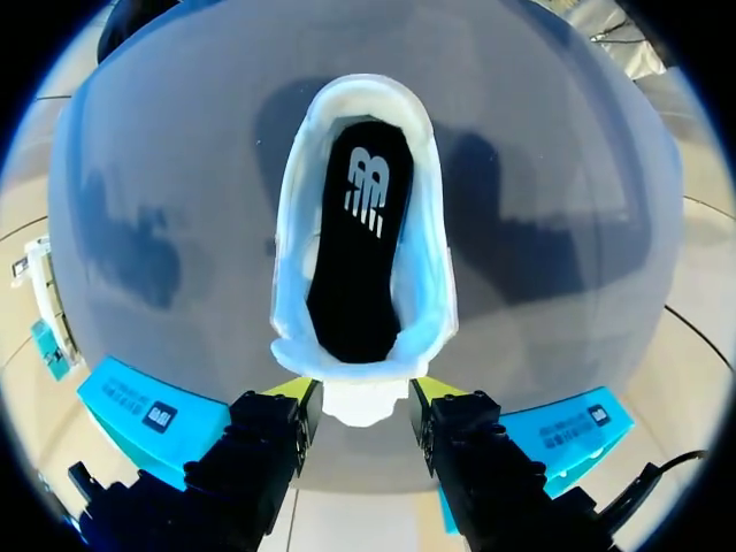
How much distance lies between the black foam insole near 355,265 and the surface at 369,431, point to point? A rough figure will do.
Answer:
Best guess: 27 cm.
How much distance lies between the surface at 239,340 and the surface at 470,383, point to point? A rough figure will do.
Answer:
Best guess: 29 cm.
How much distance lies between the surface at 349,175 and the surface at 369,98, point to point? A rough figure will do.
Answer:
Best guess: 8 cm.
